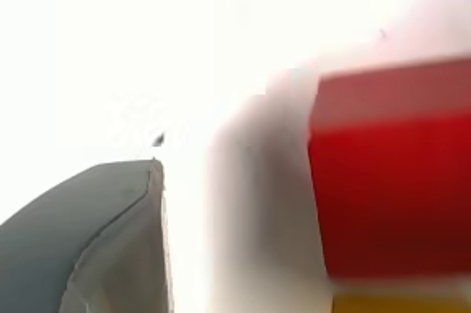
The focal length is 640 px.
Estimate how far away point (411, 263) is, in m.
0.145
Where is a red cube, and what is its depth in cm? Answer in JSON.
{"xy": [409, 142], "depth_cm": 13.2}
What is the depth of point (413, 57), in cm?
16.1
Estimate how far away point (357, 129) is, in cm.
13.4
